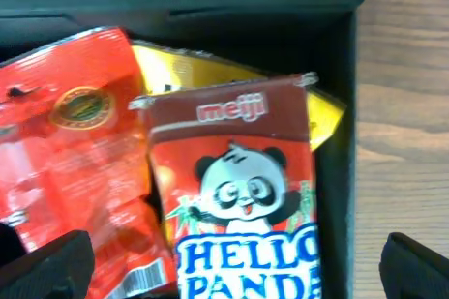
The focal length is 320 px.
- Suppose the red packet @ 35,145 and a cup placed at the exact middle of the image trade positions. Which way does the red packet @ 35,145 travel, left or right?
- Right.
- Suppose you trimmed away the right half of the picture. Would most of the red packet @ 35,145 remain?
- Yes.
